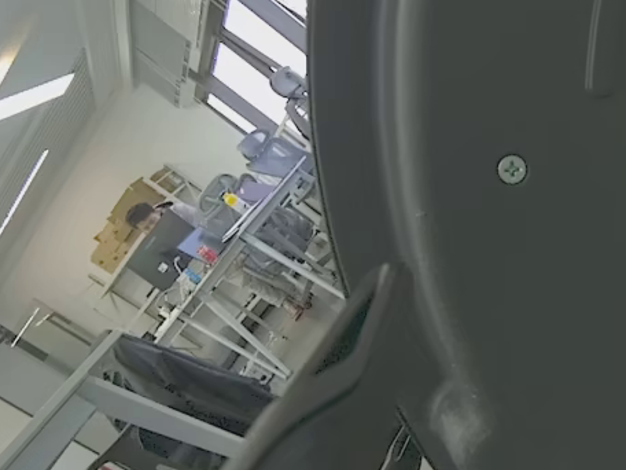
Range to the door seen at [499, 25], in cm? 14.6 cm.
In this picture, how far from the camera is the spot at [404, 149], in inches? 6.5 in.
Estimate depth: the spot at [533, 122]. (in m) 0.151 m.
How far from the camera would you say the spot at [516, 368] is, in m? 0.172 m.
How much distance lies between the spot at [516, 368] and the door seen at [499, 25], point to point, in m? 0.087 m.
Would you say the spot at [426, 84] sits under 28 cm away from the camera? Yep.
